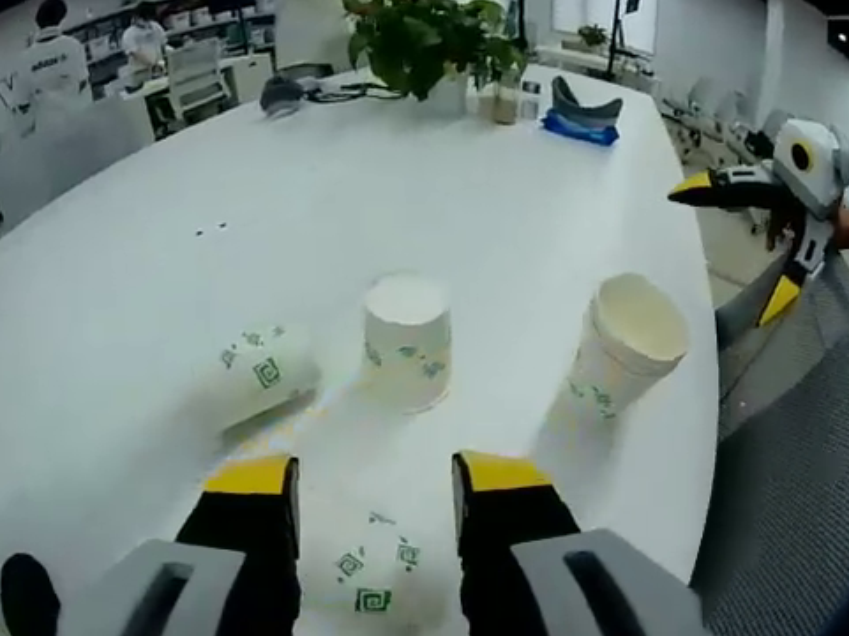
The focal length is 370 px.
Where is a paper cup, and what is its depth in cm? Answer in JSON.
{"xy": [405, 304], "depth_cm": 22.4}
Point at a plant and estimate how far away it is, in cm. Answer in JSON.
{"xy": [424, 39], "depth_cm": 59.4}
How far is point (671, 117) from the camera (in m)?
3.24
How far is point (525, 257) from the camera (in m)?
0.39
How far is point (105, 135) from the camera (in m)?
0.73
